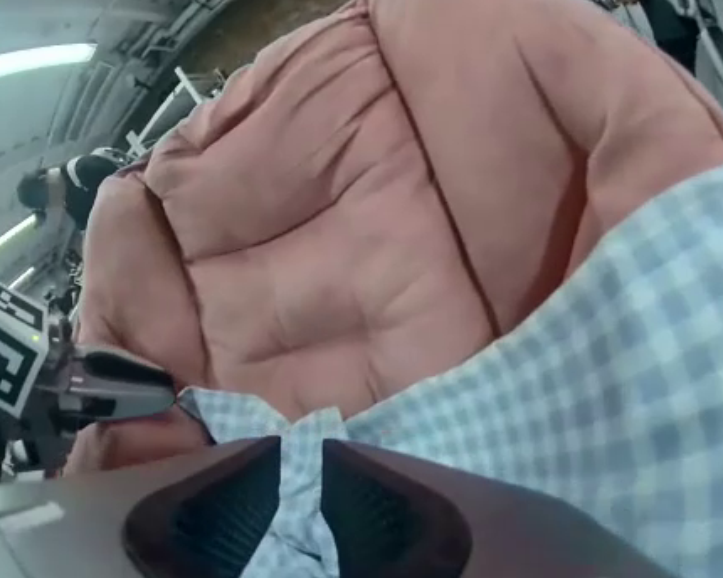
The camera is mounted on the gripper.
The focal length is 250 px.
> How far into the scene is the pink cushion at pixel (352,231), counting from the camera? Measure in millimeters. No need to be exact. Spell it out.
two hundred ninety-one millimetres
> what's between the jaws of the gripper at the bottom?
a bit of the checked cloth is between the jaws.
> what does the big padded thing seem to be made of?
soft stuffed fabric
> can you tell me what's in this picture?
a close-up from a gripper holding a blue and white checked cloth in front of a big pink padded cushion, with a second gripper at the left and a workshop-like room behind.
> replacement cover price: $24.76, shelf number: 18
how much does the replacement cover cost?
the replacement cover costs $24.76.
